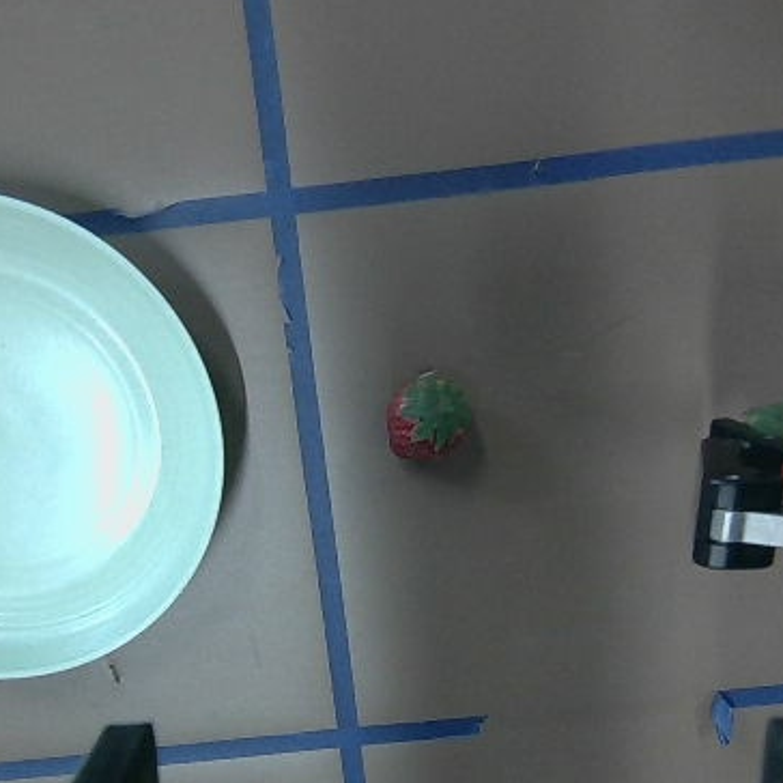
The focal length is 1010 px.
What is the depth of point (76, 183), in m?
0.387
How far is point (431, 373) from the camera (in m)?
0.410
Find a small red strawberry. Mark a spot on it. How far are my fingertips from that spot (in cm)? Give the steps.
Where the fingertips would meet: pixel (457, 748), depth ≈ 15.9 cm
Small red strawberry: pixel (426, 416), depth ≈ 38.4 cm
Forward = object depth - fingertip depth = 38.4 - 15.9 = 22.5 cm
Right of the fingertips ≈ 0.4 cm
Down from the fingertips ≈ -7.2 cm
Straight-line distance = √(forward² + right² + down²) = √(22.5² + 0.4² + (-7.2)²) = 23.6 cm
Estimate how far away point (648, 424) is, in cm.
41.6
